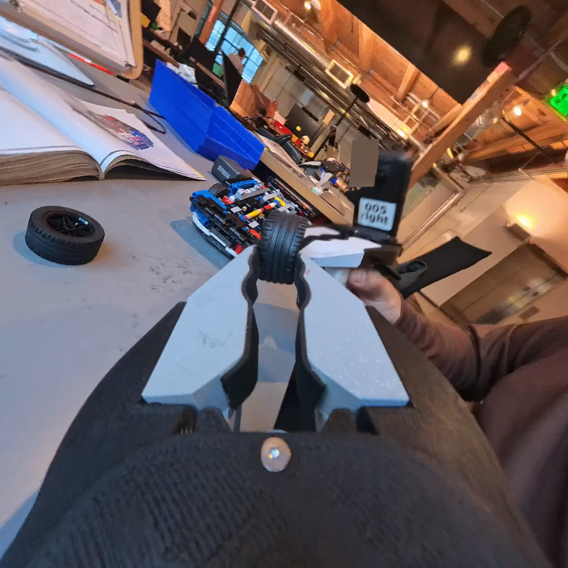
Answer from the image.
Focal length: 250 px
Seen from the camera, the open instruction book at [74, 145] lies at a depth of 235 mm.
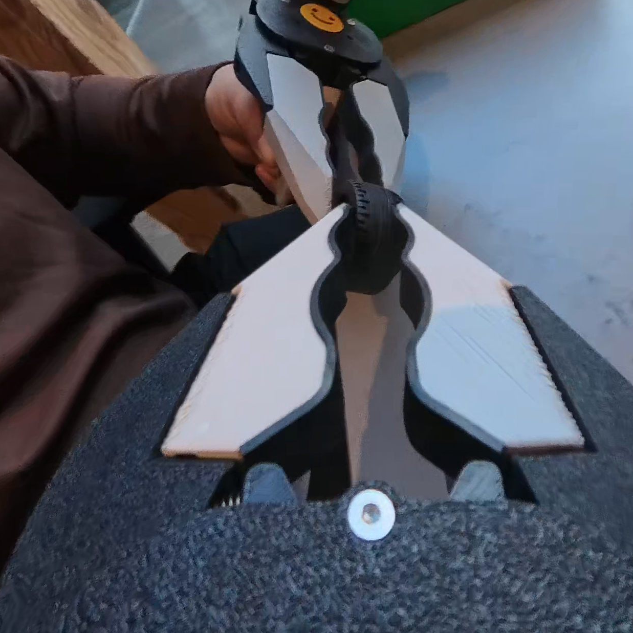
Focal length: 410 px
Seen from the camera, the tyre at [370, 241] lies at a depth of 145 mm.
